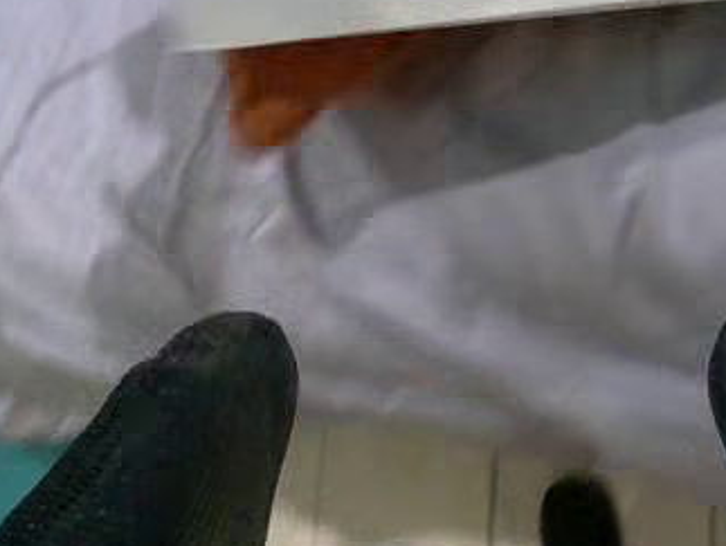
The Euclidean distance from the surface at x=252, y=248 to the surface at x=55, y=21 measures 6.1 in.
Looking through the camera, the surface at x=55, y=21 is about 17.3 in away.
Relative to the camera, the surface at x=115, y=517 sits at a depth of 2.6 in.
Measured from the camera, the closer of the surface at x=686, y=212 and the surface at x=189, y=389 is the surface at x=189, y=389.
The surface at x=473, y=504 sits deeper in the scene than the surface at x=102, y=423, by 26.5 in.
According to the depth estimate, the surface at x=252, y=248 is 15.2 in from the camera.
